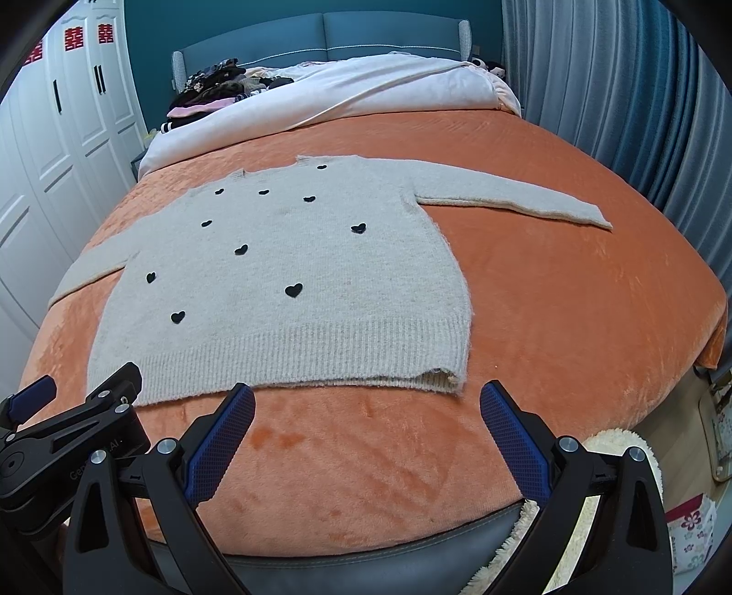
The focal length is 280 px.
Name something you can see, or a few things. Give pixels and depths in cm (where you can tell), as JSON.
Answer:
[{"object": "white duvet", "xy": [366, 86], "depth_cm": 84.7}, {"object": "teal headboard", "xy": [320, 31]}]

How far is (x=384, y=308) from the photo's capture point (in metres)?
0.273

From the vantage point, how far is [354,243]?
0.343 meters

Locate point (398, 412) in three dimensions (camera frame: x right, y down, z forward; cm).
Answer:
(2.5, 8.4, 21.3)

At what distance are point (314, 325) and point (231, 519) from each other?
19.2 centimetres

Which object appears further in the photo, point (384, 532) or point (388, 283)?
point (388, 283)

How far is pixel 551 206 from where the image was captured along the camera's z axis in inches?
15.98

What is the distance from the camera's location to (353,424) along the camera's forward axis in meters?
0.208

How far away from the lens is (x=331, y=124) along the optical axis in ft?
2.653

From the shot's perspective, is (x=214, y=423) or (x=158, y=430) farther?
(x=158, y=430)

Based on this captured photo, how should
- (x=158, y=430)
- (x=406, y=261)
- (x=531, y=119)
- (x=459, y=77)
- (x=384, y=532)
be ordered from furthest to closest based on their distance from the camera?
(x=531, y=119) > (x=459, y=77) > (x=406, y=261) > (x=158, y=430) > (x=384, y=532)

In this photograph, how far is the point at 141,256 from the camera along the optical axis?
371mm

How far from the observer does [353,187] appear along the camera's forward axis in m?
0.448

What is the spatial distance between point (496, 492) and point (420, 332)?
155 mm

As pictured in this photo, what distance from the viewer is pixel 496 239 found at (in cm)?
34.7

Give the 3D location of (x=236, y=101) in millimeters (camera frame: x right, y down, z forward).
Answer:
(-536, -837, 842)

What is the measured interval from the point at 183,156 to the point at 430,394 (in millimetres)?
1077

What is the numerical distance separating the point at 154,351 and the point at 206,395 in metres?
0.098
